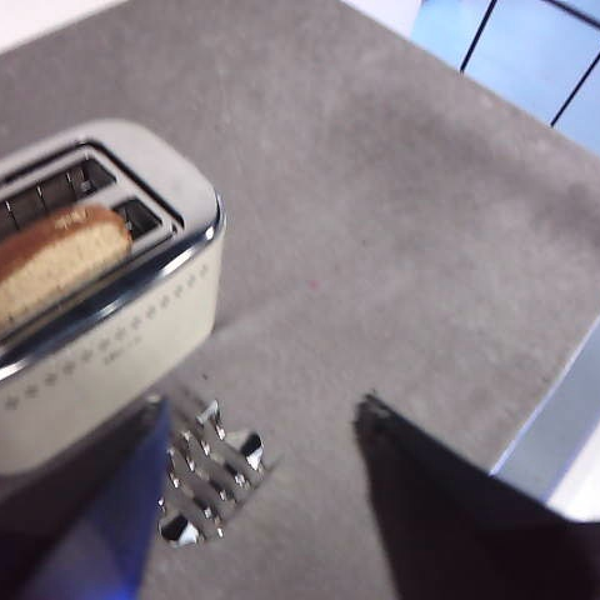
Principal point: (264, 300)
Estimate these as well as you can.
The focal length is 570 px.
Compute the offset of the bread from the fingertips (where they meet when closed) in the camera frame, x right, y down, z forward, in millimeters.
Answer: (-136, -50, 217)
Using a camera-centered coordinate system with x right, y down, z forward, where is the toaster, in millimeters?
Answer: (-158, 60, 358)
